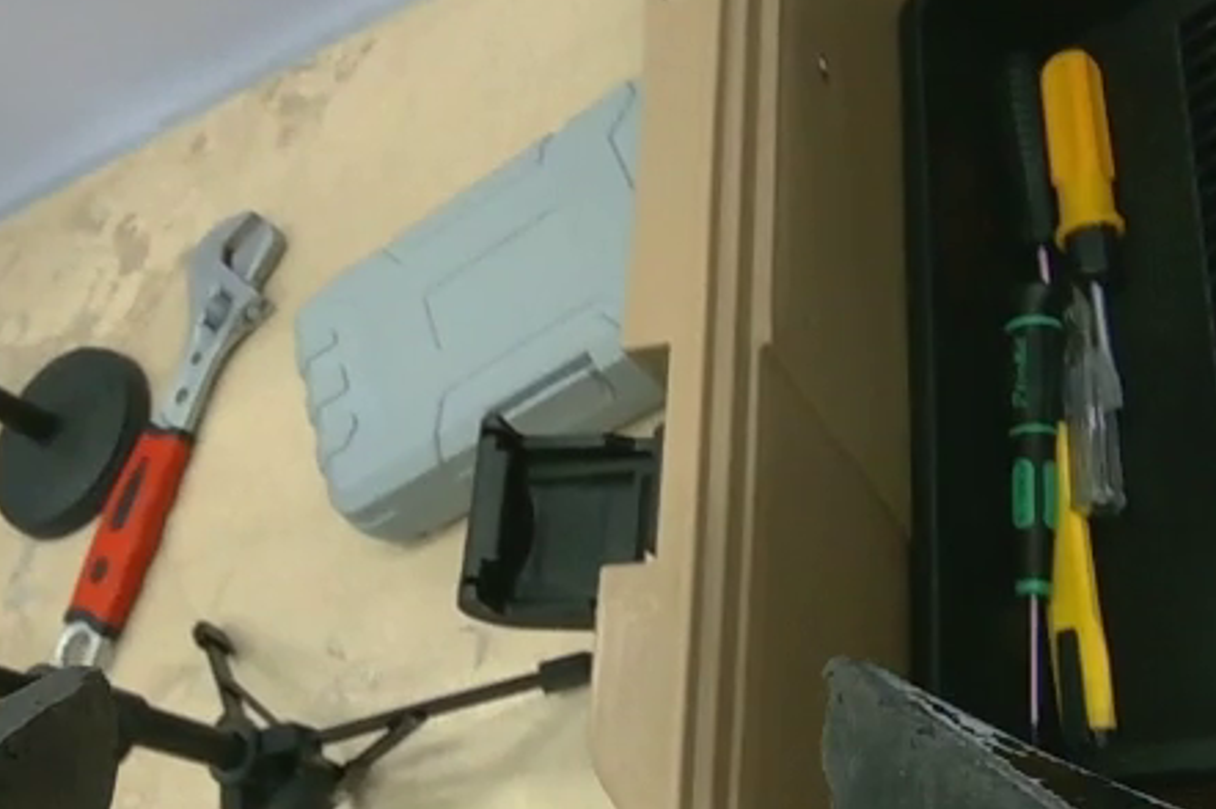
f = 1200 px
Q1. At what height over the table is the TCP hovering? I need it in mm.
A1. 256 mm

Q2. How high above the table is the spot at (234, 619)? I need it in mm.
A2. 0 mm

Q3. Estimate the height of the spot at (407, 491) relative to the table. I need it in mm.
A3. 39 mm

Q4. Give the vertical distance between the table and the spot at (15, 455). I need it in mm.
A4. 17 mm

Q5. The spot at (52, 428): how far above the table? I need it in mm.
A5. 21 mm

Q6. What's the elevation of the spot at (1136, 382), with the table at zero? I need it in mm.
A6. 25 mm

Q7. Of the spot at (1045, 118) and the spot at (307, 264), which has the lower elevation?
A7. The spot at (307, 264)

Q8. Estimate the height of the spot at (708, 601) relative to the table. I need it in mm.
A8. 171 mm

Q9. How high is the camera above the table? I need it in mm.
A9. 380 mm

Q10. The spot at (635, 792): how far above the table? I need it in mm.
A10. 175 mm

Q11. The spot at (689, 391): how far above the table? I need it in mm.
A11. 174 mm

